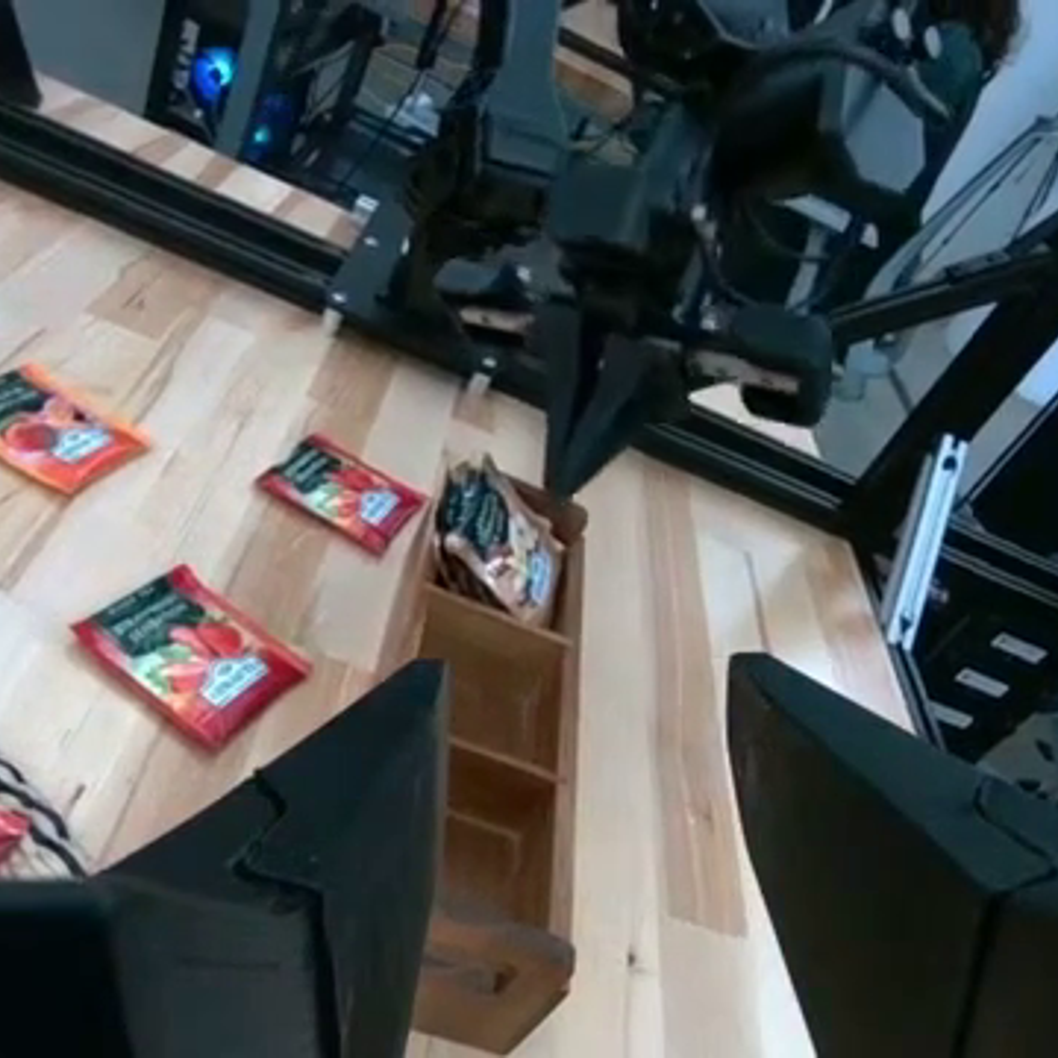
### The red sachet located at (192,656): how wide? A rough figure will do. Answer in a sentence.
It's about 7 centimeters across.

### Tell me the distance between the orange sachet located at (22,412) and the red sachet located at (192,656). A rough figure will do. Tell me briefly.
Looks like 16 centimeters.

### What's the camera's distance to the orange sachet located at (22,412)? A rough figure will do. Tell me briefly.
45 centimeters or so.

